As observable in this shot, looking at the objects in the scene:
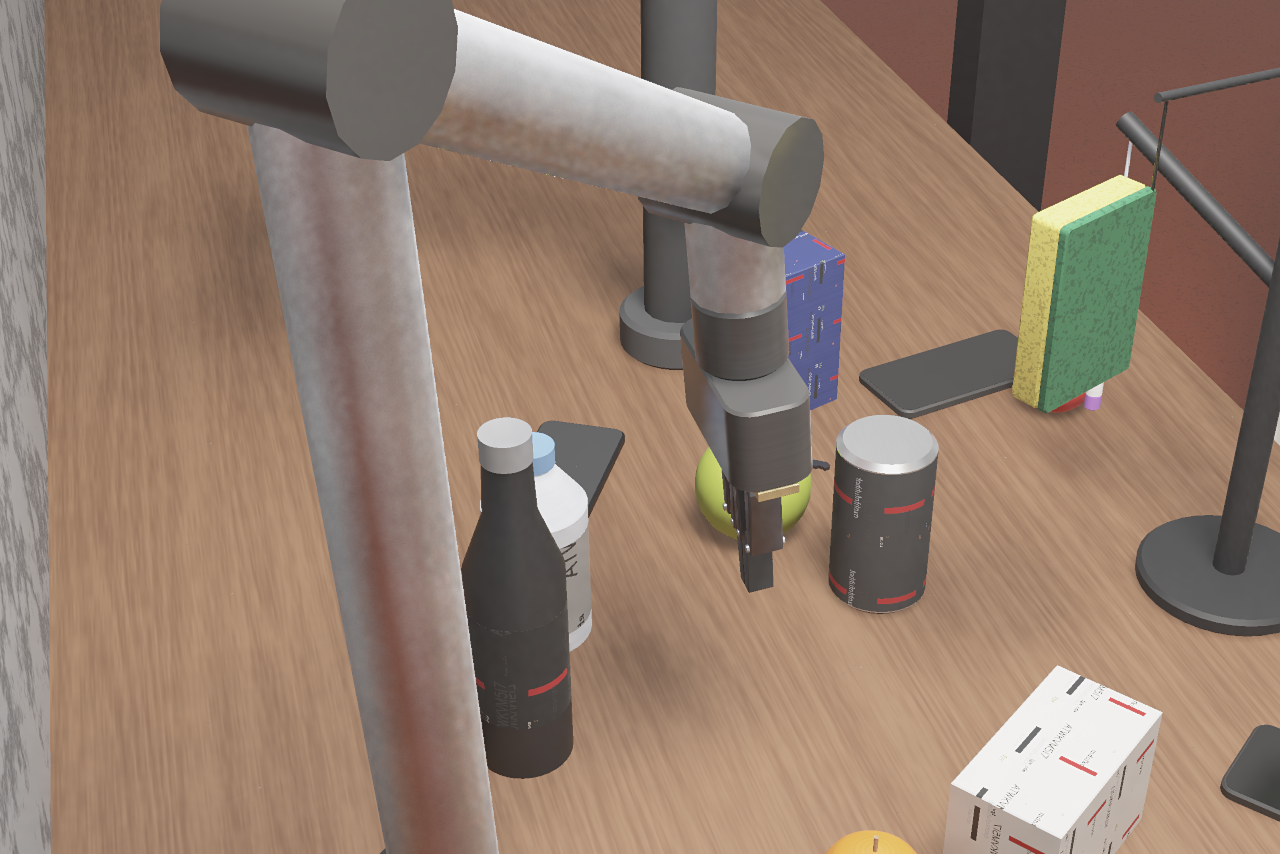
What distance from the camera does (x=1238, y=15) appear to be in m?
4.396

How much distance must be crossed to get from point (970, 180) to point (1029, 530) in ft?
1.873

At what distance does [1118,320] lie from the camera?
99.7 cm

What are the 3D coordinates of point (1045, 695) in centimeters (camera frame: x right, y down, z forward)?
(22.9, 15.2, 101.6)

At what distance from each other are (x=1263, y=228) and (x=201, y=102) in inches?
125.25

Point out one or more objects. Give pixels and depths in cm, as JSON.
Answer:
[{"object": "sponge", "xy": [1082, 292], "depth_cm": 96.1}, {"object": "phone", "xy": [945, 374], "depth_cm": 144.6}]

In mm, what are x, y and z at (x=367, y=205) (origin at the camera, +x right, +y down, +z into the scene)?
(-91, -74, 600)

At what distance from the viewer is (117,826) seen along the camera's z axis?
3.465ft

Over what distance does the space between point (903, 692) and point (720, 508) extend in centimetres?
18.7

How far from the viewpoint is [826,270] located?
1.355 meters

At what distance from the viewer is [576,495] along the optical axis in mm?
1140

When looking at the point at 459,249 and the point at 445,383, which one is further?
the point at 459,249

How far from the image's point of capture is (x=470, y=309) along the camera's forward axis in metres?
1.560

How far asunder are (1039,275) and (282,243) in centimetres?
47.8

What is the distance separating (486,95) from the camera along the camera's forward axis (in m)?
0.640

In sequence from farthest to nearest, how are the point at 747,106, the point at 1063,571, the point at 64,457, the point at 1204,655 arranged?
the point at 64,457 → the point at 1063,571 → the point at 1204,655 → the point at 747,106

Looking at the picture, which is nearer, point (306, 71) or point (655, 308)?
point (306, 71)

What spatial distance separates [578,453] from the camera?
1359 mm
